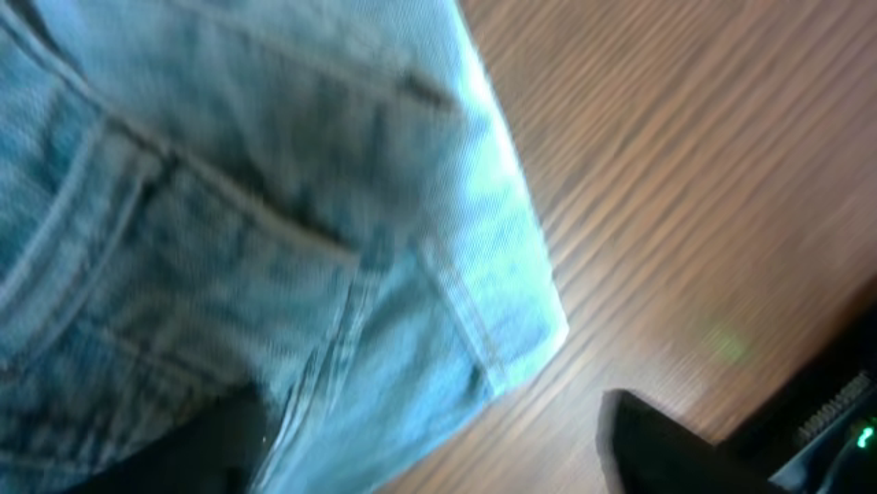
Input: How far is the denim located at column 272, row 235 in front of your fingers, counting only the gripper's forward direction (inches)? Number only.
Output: 1.7
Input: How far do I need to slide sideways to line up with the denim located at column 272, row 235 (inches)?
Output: left: 1.9
